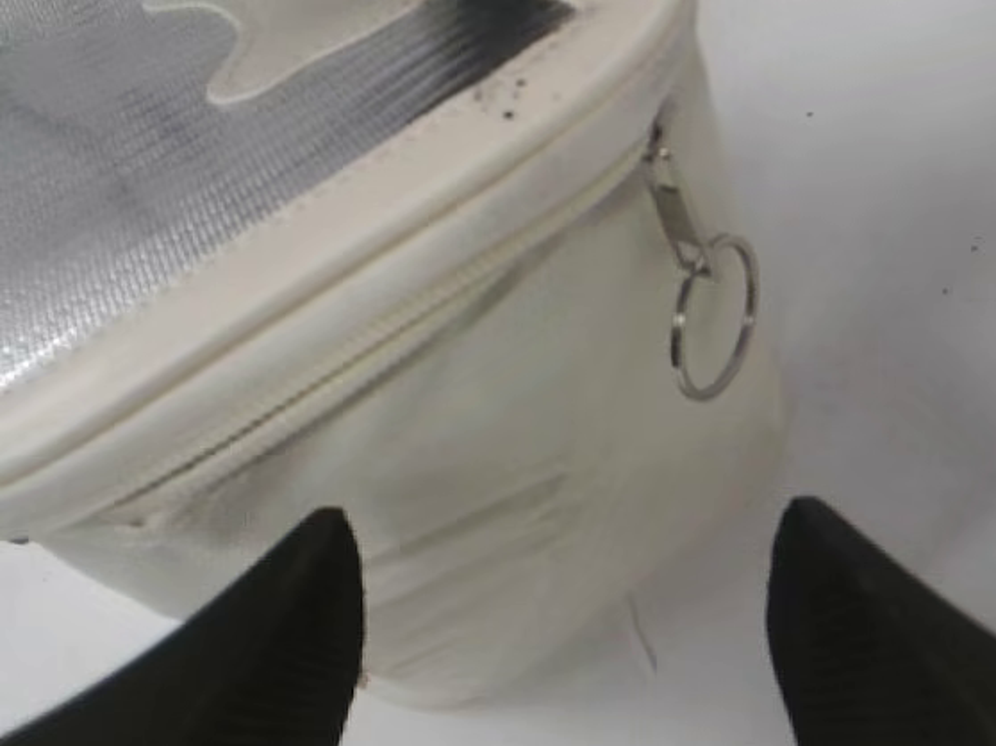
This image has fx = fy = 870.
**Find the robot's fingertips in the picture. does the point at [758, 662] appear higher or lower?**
Lower.

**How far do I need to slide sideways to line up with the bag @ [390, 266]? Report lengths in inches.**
0.8 in to the left.

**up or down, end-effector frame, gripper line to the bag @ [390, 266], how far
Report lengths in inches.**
1.8 in up.

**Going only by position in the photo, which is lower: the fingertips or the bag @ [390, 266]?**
The fingertips.

